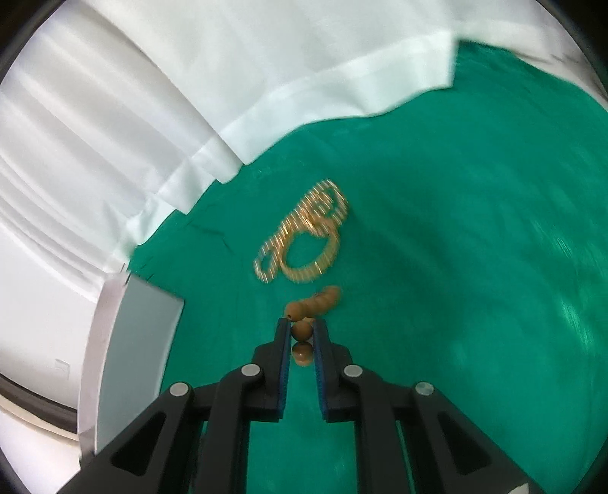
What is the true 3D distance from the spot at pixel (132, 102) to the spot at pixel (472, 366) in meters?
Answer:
approximately 0.533m
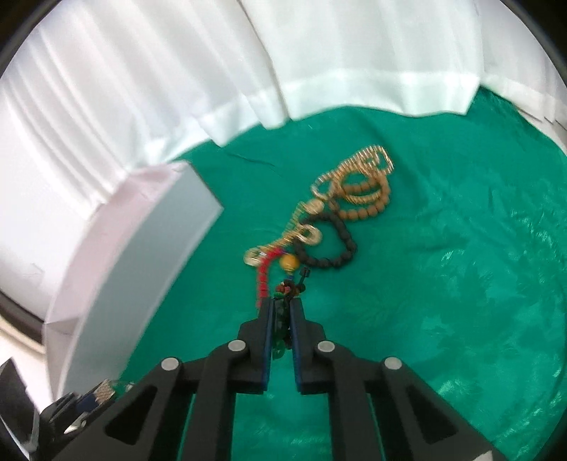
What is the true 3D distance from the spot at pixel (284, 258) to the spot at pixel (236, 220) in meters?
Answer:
approximately 0.091m
